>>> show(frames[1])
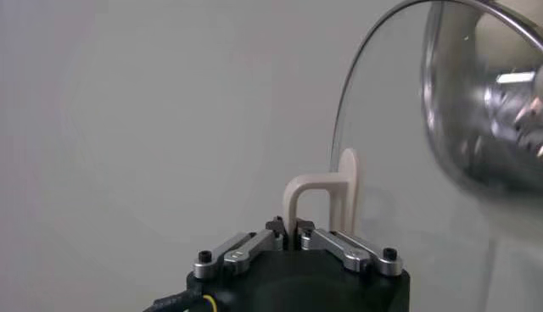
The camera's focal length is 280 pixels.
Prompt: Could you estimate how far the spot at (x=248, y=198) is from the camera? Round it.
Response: 0.54 m

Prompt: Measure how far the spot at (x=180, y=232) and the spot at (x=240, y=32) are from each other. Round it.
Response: 0.40 m

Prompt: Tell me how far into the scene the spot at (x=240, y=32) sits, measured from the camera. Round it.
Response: 0.50 m

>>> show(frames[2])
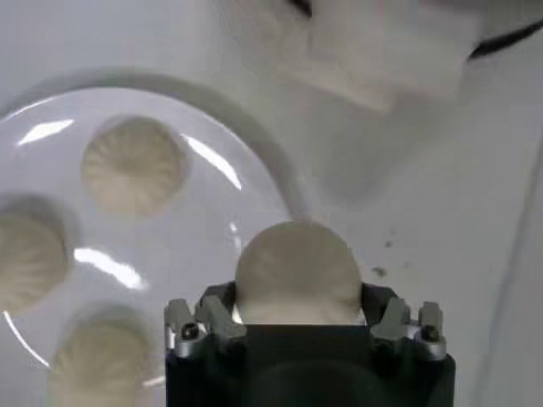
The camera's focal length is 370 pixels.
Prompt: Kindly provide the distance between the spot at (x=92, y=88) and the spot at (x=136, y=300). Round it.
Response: 0.19 m

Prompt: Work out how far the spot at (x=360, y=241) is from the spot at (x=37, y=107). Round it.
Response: 0.31 m

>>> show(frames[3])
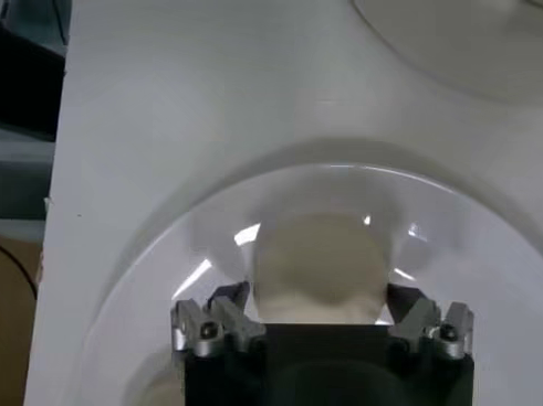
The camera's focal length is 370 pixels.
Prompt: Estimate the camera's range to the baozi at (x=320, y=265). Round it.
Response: 0.23 m

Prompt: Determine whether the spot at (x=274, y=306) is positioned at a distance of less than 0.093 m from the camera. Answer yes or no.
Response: No

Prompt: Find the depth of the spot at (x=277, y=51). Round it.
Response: 0.26 m

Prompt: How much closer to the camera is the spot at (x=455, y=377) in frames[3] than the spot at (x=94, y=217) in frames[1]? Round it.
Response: 0.44 m

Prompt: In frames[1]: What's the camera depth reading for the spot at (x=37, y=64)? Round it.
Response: 0.56 m

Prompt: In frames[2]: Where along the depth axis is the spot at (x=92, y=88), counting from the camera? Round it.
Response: 0.31 m

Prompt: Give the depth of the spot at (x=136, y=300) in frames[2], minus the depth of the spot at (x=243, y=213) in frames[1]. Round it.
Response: -0.20 m

